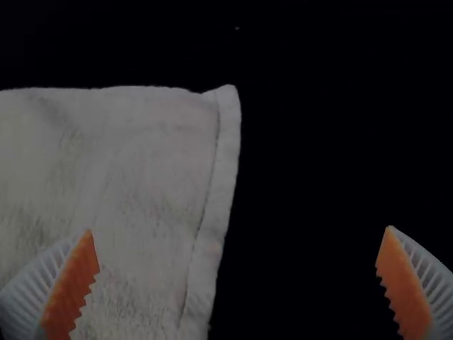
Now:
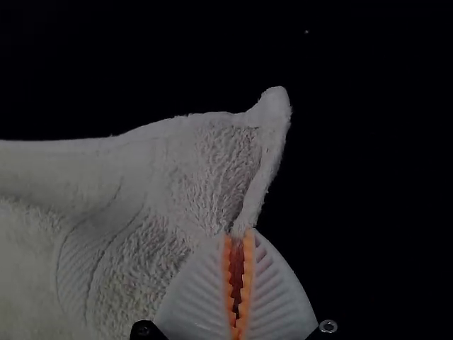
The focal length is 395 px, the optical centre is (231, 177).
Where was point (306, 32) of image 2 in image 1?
[237, 28]
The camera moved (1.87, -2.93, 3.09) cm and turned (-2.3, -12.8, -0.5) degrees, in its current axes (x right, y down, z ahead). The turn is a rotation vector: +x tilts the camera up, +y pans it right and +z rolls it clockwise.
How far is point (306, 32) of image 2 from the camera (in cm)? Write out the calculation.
In image 1: (237, 28)
Lens distortion: too large to triangulate
Depth ≈ 23.0 cm
